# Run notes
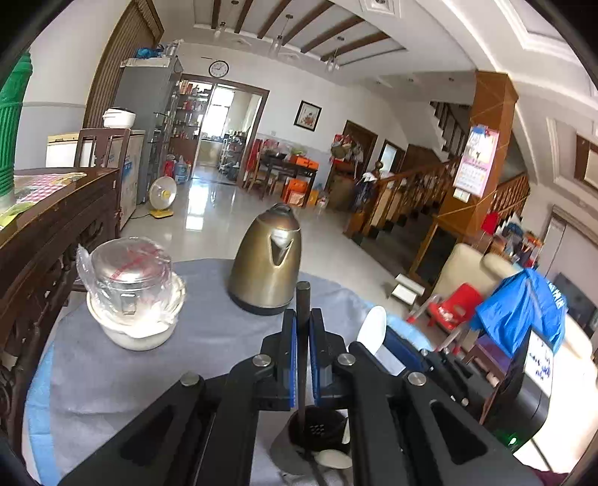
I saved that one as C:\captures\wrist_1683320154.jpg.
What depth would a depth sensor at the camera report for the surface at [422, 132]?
Roughly 408 centimetres.
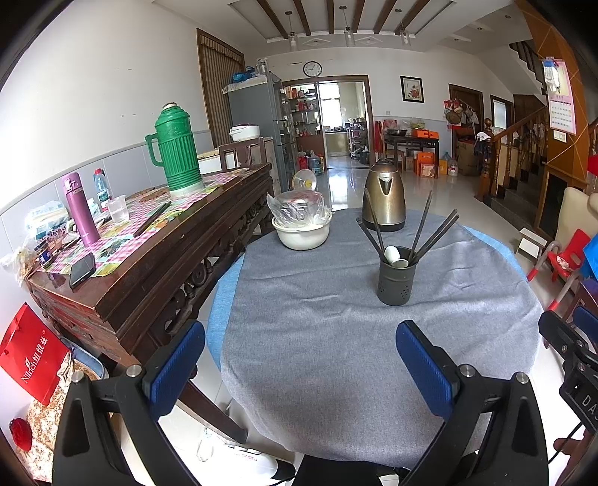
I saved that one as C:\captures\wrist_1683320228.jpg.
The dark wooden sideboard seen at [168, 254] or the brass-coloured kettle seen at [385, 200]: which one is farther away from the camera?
The brass-coloured kettle is deeper.
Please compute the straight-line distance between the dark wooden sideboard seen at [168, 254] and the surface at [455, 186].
Somewhere around 413 centimetres.
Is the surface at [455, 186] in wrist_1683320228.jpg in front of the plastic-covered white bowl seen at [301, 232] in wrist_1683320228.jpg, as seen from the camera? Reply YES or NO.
NO
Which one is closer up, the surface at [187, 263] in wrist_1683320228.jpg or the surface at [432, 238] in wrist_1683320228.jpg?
The surface at [432, 238] in wrist_1683320228.jpg, by the look of it.
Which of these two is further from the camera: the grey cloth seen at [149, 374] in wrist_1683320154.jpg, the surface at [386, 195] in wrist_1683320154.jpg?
the surface at [386, 195] in wrist_1683320154.jpg
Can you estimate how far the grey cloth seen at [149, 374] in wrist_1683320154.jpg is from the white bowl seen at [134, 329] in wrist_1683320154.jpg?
Roughly 8 centimetres.
